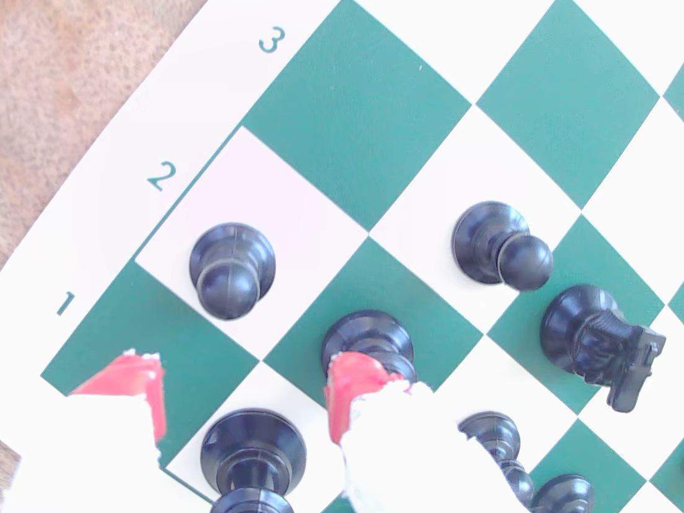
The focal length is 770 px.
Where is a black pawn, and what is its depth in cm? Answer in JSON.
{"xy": [232, 273], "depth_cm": 14.2}
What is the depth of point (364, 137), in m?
0.165
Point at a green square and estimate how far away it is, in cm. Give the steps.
Location: (354, 112)
Edges: (293, 59), (421, 166)
Size in the image = sqrt((421 - 293)**2 + (166 - 59)**2) = 167 px
Real size ~ 3.7 cm
Distance = focal length * real size / size in the image = 770 * 3.7 / 167 = 17.1 cm
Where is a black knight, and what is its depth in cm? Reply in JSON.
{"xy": [597, 344], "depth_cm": 15.1}
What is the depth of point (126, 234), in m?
0.168
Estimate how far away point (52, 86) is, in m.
0.164
